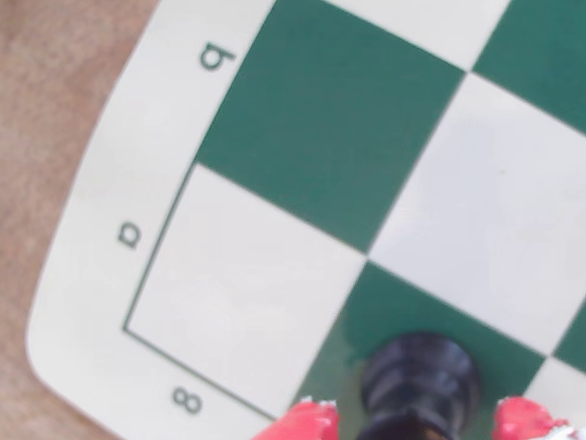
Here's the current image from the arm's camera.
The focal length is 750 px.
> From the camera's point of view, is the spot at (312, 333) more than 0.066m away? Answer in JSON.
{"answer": true}
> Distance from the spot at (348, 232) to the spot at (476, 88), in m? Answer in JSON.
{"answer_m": 0.033}
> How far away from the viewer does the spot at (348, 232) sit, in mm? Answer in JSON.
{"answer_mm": 128}
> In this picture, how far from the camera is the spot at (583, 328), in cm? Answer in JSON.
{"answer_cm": 12.0}
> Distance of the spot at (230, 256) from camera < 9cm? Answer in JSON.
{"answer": false}
